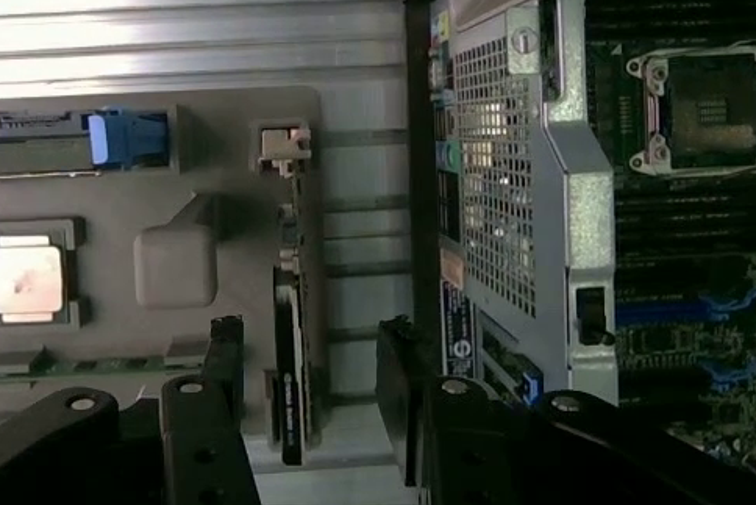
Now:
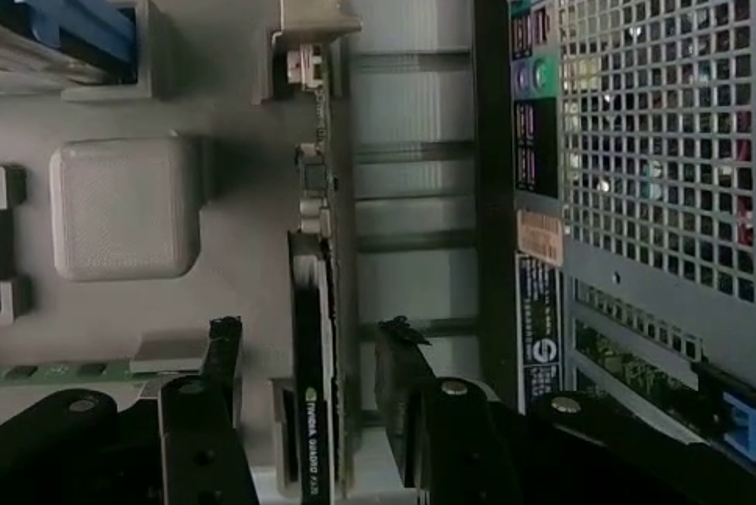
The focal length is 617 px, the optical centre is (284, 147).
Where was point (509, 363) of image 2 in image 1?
[437, 357]
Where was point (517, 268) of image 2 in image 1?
[441, 289]
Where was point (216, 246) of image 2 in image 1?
[226, 274]
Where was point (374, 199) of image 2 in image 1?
[338, 238]
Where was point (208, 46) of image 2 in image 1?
[217, 129]
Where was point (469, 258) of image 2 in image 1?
[408, 281]
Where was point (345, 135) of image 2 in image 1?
[317, 192]
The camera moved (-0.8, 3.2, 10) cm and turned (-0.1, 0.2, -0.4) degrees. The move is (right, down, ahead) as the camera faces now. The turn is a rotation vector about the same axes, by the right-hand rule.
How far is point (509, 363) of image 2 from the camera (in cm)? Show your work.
Match in image 1: (437, 357)
Lens distortion: small
With the camera's turn undone = (437, 357) rotated by (0.1, -0.2, 0.4) degrees = (433, 357)
Parallax in x = 433 - 509 = -76 px
Pixels from centre = 433 - 284 = 149 px
Depth = (focal length * move right - pixels from centre * move ahead) / parallax = (617 * (-0.8) - 149 * 10) / (-76) = (-493.6 - 1490) / (-76) = -1983.6 / (-76) = 26.1 cm
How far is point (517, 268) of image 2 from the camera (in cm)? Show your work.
Match in image 1: (441, 289)
Lens distortion: small
With the camera's turn undone = (441, 289) rotated by (0.1, -0.2, 0.4) degrees = (438, 289)
Parallax in x = 438 - 517 = -79 px
Pixels from centre = 438 - 284 = 154 px
Depth = (focal length * move right - pixels from centre * move ahead) / parallax = (617 * (-0.8) - 154 * 10) / (-79) = (-493.6 - 1540) / (-79) = -2033.6 / (-79) = 25.7 cm
